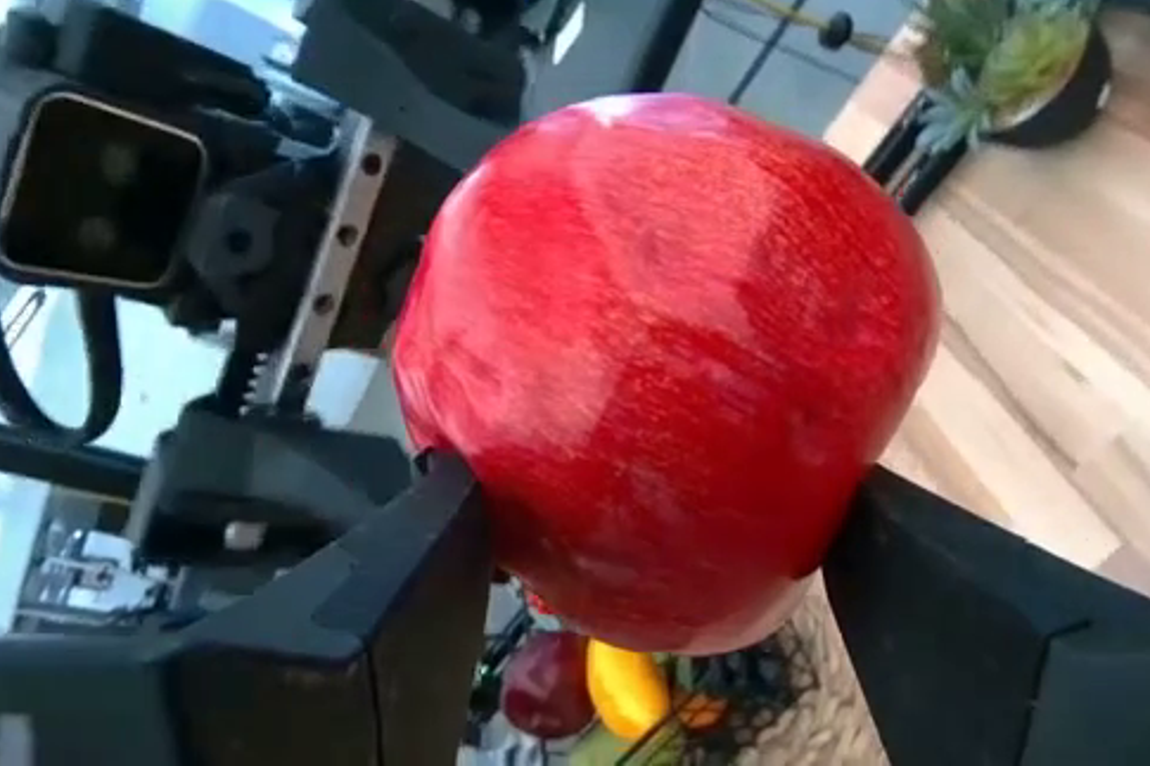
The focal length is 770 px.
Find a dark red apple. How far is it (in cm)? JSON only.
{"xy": [667, 337], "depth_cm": 8.6}
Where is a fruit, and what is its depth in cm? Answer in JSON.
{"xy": [624, 674], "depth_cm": 54.5}
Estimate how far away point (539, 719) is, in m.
0.601
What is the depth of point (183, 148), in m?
0.197
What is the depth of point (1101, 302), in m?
0.486
